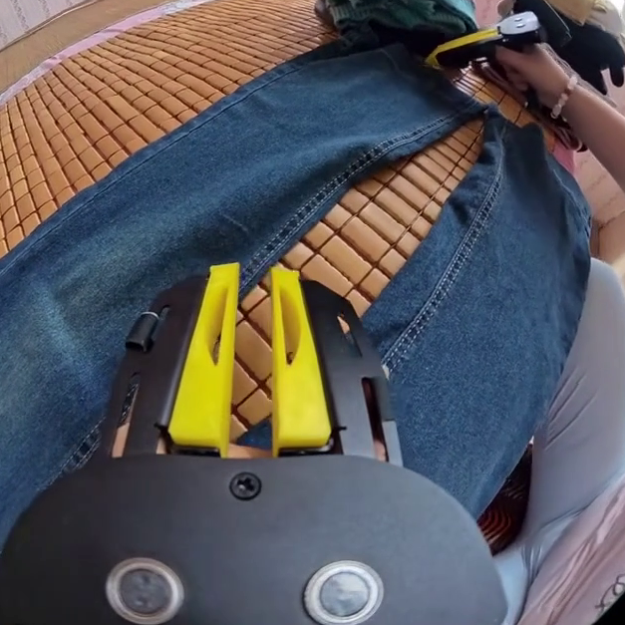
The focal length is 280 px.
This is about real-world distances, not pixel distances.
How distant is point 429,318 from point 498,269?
112mm

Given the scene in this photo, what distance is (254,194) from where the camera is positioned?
0.24 meters

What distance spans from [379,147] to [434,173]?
8.1 centimetres

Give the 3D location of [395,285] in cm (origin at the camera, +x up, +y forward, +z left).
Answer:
(2.3, 25.6, -7.7)

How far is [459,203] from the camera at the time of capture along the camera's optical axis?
0.952ft

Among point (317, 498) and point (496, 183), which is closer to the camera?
point (317, 498)

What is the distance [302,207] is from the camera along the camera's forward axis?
258 mm

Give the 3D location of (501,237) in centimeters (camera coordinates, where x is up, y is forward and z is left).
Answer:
(7.5, 28.3, -22.2)

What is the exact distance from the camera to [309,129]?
29.6 centimetres

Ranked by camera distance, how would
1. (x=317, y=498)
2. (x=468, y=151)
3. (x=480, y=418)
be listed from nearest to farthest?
1. (x=317, y=498)
2. (x=480, y=418)
3. (x=468, y=151)

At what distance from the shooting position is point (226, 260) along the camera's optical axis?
24.0 cm

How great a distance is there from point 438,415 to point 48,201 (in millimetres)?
499

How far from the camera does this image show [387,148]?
0.29m

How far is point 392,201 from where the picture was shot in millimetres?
288

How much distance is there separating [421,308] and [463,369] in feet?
0.23

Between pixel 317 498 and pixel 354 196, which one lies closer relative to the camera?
pixel 317 498

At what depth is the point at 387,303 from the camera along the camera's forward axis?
0.25m

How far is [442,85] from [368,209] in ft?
1.12

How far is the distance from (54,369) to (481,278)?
0.42 metres

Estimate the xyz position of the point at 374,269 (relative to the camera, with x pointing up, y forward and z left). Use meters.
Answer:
(0.039, 0.263, -0.059)

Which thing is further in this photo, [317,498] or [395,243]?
[395,243]

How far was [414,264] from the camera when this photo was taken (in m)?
0.26

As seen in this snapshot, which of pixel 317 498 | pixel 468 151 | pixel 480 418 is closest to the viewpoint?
pixel 317 498
